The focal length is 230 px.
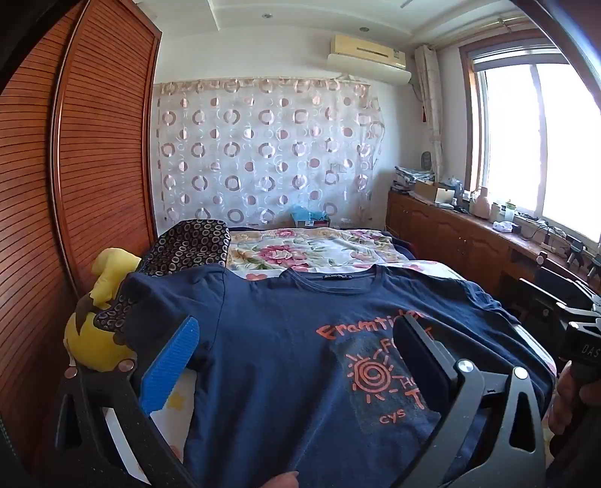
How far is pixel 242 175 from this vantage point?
199.1 cm

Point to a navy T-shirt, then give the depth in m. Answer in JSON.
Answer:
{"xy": [271, 338], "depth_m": 0.304}

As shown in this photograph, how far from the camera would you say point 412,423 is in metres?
0.175

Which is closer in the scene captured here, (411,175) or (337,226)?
(411,175)

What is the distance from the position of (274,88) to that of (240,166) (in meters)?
0.810

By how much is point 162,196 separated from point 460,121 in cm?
290.7

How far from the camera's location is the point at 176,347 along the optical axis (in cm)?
8.4

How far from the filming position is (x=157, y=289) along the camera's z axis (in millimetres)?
272

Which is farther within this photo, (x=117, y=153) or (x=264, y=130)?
(x=264, y=130)

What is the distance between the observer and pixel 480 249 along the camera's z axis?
114.0 centimetres

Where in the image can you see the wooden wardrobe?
(75, 169)

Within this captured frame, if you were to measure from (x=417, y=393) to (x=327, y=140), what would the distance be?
214.3 cm

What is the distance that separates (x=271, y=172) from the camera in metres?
2.021

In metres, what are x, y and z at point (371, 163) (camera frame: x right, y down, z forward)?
(0.756, -0.890, 2.088)

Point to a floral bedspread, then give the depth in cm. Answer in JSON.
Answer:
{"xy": [312, 248], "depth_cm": 128.9}

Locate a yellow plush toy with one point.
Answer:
(98, 330)

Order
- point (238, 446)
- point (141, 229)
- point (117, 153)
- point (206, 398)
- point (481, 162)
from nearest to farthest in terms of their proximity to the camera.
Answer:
1. point (238, 446)
2. point (206, 398)
3. point (117, 153)
4. point (141, 229)
5. point (481, 162)

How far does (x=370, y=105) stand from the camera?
73.35 inches

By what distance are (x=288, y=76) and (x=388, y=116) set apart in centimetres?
107.3

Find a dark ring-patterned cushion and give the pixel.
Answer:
(188, 240)

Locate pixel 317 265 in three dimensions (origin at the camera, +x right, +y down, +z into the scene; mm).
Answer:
(106, 57, 1094)

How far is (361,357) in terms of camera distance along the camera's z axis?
0.906 feet
